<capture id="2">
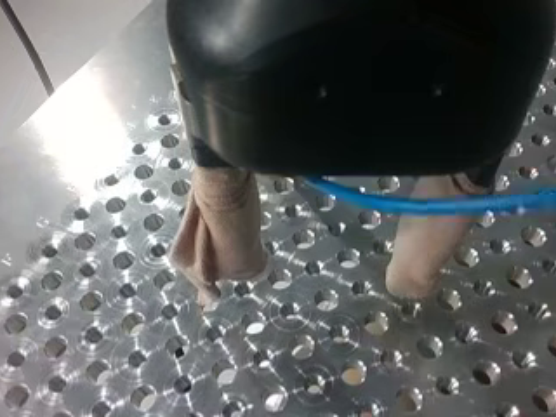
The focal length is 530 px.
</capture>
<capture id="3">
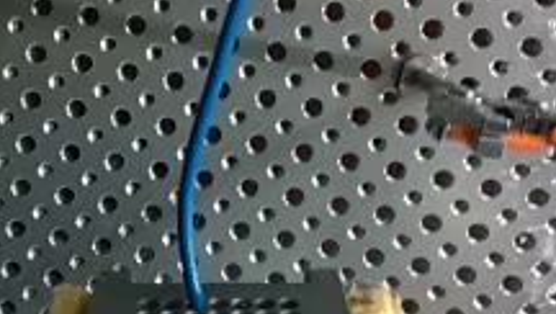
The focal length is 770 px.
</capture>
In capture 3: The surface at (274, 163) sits 13 in from the camera.
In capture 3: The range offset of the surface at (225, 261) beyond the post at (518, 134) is 7 in.
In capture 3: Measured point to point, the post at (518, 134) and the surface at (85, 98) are 8 in apart.
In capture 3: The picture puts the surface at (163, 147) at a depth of 13 in.
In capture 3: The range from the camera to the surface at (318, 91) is 13 in.
